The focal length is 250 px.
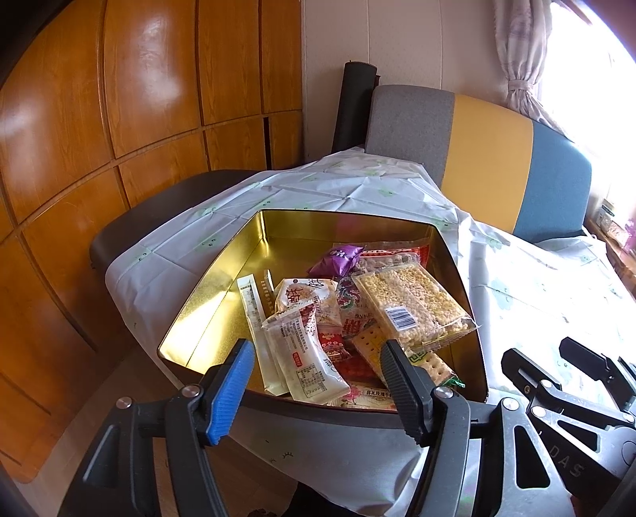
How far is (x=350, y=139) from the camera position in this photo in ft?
3.46

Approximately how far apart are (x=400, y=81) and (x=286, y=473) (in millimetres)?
1448

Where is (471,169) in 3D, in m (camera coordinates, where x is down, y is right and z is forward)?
(-0.446, 0.640, 0.785)

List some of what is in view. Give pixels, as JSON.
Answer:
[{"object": "pale wall", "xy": [417, 44]}]

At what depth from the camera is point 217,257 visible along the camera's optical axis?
270mm

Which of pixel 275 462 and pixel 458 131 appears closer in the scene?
pixel 275 462

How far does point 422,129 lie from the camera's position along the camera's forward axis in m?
0.82

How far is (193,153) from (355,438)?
0.99 m

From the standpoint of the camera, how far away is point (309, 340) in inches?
7.62

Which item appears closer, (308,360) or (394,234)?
(308,360)

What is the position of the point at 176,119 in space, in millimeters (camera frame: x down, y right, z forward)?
(-563, -498, 633)

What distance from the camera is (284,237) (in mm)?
390

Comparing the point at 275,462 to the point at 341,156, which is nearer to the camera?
the point at 275,462

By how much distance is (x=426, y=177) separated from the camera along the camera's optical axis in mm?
760

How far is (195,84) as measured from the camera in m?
0.62

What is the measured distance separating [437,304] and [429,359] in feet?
0.16

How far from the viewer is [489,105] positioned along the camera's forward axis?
615 millimetres

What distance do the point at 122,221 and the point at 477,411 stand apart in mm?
797
